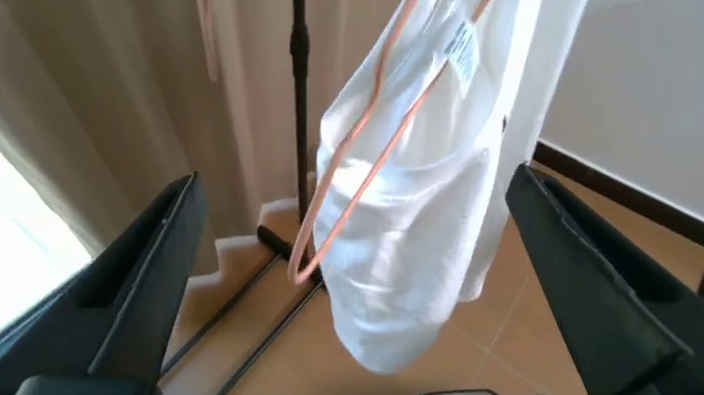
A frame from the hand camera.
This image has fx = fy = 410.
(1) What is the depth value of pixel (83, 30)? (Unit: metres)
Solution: 0.589 m
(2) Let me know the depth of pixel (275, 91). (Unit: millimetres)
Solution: 948 mm
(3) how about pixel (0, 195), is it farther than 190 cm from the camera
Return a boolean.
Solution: False
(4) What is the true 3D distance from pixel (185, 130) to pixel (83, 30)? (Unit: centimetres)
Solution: 28.3 cm
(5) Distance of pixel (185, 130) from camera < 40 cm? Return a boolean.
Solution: False
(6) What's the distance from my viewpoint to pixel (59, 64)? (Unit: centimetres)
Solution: 60.1 cm
